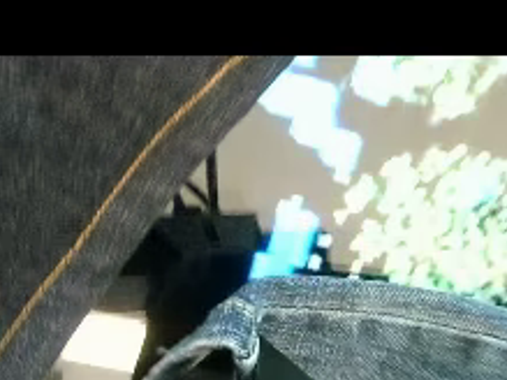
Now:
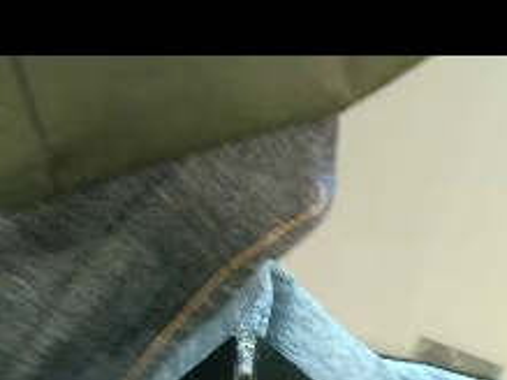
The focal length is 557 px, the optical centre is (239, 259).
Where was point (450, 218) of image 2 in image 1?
out of view
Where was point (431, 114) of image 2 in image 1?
out of view
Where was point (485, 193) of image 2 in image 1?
out of view
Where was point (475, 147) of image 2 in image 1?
out of view
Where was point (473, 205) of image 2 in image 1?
out of view
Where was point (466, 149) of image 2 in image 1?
out of view
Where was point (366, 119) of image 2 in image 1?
out of view
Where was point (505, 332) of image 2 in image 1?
out of view
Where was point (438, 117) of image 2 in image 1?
out of view
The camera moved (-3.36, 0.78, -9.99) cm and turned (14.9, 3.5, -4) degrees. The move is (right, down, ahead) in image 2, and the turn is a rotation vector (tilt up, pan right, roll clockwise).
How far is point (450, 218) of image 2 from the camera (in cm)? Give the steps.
Same point in image 1: out of view, so can't triangulate
Depth ≈ 29.1 cm
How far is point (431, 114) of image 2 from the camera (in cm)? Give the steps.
Same point in image 1: out of view, so can't triangulate
Depth ≈ 28.7 cm
